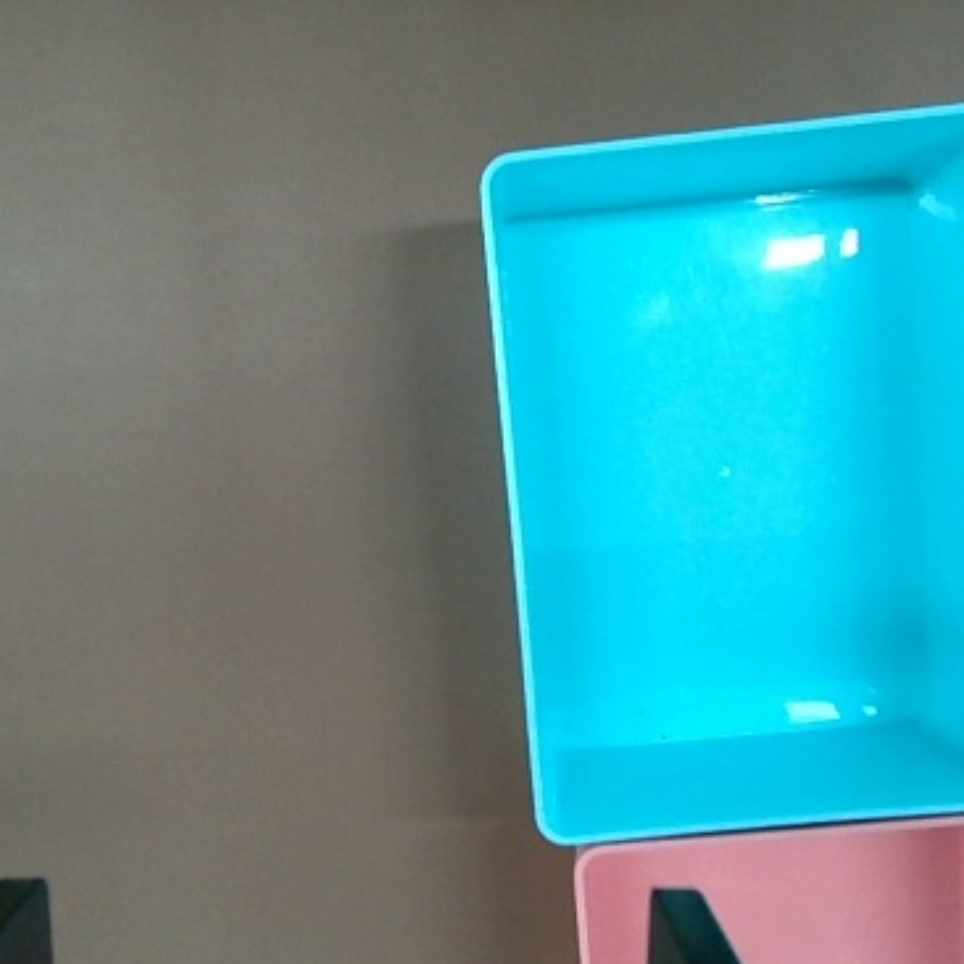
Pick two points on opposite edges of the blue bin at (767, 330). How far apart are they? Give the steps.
Actual size: about 31.7 cm
Edge pixels: (755, 127), (812, 820)
Size in pixels = sqrt((812 - 755)^2 + (820 - 127)^2) = 695 px
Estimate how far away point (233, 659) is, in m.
0.579
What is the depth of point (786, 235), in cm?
53.3
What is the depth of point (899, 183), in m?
0.521
